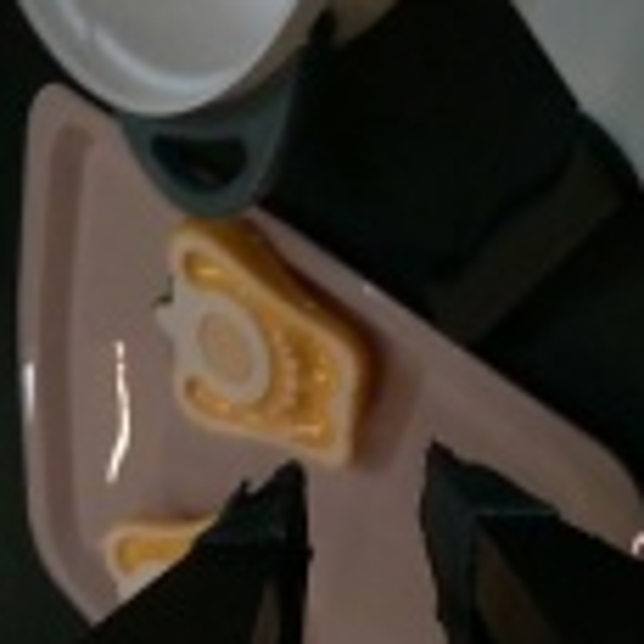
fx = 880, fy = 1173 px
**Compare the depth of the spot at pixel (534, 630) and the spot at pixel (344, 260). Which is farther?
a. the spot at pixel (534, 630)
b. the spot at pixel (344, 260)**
b. the spot at pixel (344, 260)

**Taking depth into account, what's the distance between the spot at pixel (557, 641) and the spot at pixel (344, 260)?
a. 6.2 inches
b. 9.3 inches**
a. 6.2 inches

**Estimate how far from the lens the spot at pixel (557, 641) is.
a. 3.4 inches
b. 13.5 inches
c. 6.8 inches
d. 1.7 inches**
a. 3.4 inches

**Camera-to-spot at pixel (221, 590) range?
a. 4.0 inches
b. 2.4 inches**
a. 4.0 inches

